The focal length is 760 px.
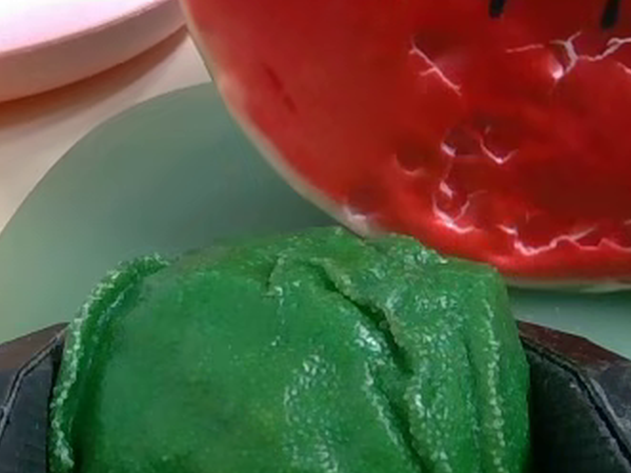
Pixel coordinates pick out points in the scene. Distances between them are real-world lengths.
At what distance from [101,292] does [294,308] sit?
0.024m

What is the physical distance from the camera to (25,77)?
8.25 inches

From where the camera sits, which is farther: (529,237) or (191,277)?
(529,237)

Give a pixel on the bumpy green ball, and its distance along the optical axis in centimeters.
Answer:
[288,449], 7.1 centimeters

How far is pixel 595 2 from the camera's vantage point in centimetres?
13.7

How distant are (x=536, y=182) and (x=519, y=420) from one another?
0.252 feet

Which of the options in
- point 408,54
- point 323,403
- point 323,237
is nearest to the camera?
point 323,403

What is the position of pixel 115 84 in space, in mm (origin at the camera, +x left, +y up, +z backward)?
(62, 47, -230)

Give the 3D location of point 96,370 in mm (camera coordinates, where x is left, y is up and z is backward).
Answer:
(24, -15, -81)

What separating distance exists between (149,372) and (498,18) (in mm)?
95

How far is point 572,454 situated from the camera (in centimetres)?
7.8

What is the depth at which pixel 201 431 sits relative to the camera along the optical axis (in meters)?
0.073

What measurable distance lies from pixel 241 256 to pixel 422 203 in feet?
0.228

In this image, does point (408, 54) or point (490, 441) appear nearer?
point (490, 441)

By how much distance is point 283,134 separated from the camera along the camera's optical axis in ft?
0.500

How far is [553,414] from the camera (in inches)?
3.25

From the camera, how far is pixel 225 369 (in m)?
0.077

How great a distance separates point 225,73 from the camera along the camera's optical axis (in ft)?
0.492
